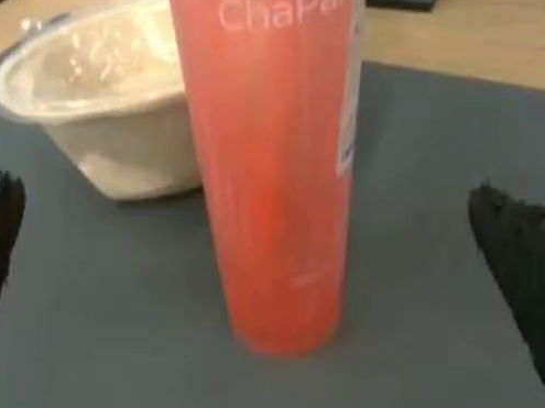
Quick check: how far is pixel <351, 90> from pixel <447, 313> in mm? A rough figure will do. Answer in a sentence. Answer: I'd say 119 millimetres.
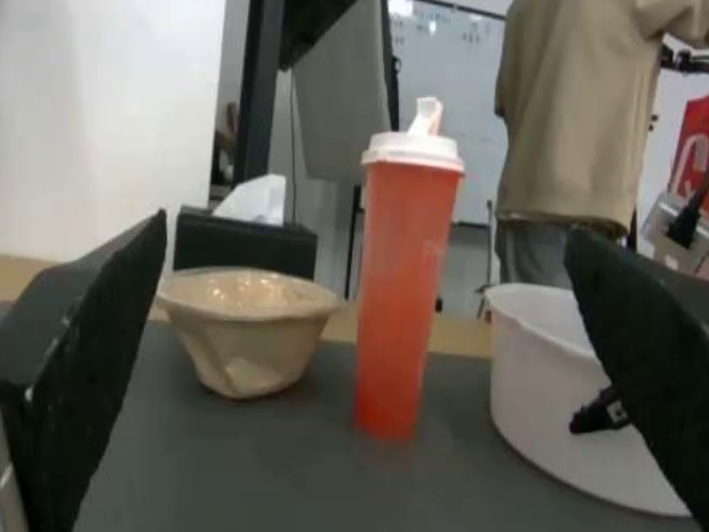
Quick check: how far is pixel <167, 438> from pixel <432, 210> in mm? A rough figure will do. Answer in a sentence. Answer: I'd say 239 millimetres.
